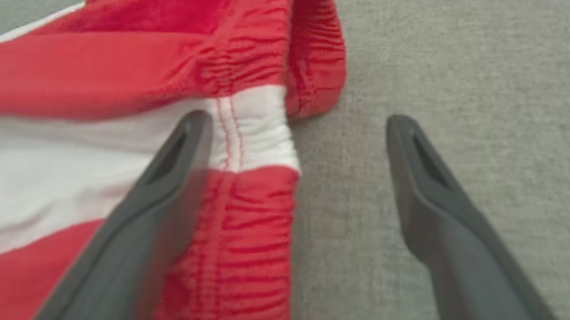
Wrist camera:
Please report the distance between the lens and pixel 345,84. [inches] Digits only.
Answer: 5.9
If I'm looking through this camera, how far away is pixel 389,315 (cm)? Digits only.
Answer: 11.0
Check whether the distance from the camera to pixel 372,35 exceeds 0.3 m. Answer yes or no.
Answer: no
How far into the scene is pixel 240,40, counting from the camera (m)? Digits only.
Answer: 0.107
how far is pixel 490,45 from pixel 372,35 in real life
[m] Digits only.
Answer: 0.044
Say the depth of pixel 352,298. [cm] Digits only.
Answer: 11.4
